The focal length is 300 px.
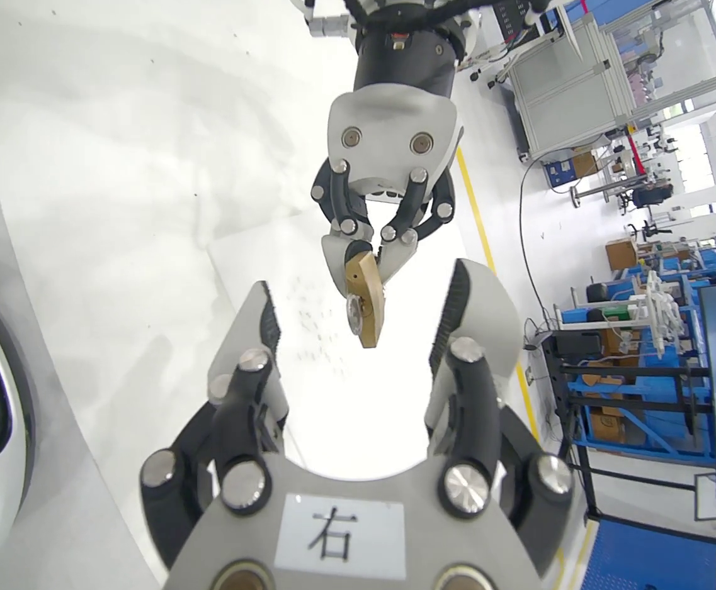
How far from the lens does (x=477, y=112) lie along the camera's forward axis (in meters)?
2.460

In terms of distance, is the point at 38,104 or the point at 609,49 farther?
the point at 609,49

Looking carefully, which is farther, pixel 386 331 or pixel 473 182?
pixel 473 182

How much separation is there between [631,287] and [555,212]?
1.571 metres

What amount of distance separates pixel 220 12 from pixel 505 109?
3385 millimetres

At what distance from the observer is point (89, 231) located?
0.745 ft

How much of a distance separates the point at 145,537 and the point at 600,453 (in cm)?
334.0

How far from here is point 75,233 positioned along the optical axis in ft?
0.725

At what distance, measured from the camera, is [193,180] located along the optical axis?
11.10 inches

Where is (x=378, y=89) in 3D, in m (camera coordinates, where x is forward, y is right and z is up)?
(0.147, 0.011, 0.105)

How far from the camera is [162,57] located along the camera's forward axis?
0.270 meters

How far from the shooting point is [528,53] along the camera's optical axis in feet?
8.808

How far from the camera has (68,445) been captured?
0.209 metres

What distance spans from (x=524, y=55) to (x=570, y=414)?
3195 mm

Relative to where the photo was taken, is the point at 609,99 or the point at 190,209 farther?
the point at 609,99

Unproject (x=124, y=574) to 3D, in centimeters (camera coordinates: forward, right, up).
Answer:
(21.9, -19.0, -23.0)

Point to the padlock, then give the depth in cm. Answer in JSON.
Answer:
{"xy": [366, 307], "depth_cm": 15.4}

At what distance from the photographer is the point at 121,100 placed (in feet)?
0.805
